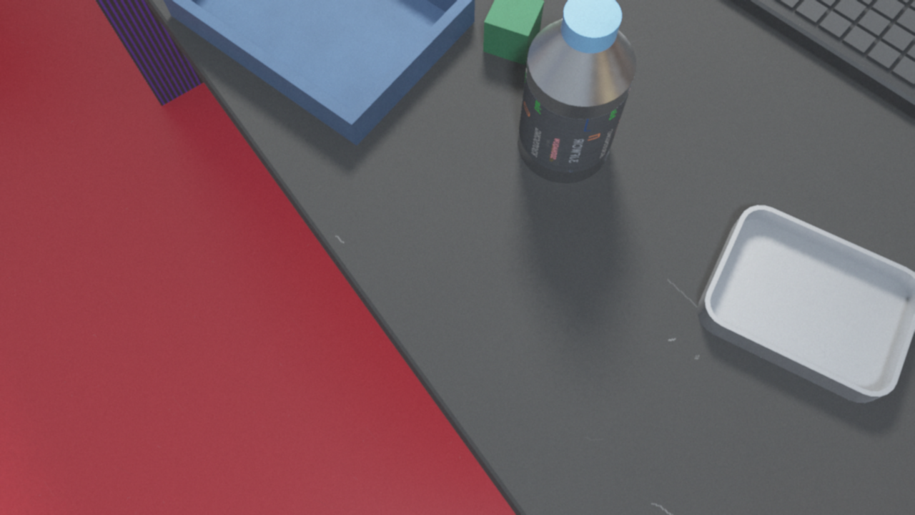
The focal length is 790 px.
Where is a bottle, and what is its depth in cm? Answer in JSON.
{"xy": [575, 91], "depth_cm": 42.9}
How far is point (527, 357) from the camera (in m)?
0.47
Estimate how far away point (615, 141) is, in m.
0.53
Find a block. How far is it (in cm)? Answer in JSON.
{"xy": [512, 28], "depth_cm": 52.5}
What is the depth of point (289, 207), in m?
1.50
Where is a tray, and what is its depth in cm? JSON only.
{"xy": [811, 304], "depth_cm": 47.9}
